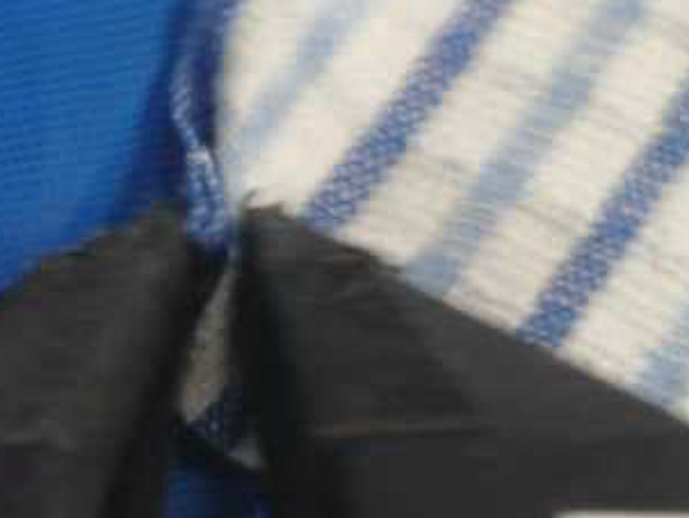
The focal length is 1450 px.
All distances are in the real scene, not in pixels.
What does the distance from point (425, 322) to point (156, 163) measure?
0.204 ft

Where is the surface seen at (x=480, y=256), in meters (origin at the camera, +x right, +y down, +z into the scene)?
(0.015, 0.000, 0.160)

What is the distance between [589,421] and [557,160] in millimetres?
79

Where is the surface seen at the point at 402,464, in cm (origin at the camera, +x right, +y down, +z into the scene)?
(0.3, 1.2, 8.5)

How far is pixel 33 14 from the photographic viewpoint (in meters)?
0.17

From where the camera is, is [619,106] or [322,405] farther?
[619,106]

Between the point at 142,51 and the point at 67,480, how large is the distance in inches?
3.47

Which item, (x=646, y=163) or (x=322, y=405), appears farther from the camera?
(x=646, y=163)

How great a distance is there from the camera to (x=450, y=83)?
0.551 ft

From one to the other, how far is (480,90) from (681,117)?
0.02 metres

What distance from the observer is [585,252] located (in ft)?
0.53

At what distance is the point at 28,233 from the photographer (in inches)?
6.31

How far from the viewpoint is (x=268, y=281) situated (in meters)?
0.13

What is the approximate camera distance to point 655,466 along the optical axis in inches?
3.31

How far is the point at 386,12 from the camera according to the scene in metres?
0.17

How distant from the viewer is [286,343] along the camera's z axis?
111mm

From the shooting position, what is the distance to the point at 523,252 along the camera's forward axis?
16.1 centimetres

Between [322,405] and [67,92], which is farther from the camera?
[67,92]

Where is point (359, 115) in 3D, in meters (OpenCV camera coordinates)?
(0.002, -0.016, 0.166)

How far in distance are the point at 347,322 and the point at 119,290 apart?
2.1 cm

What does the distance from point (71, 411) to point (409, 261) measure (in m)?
0.07
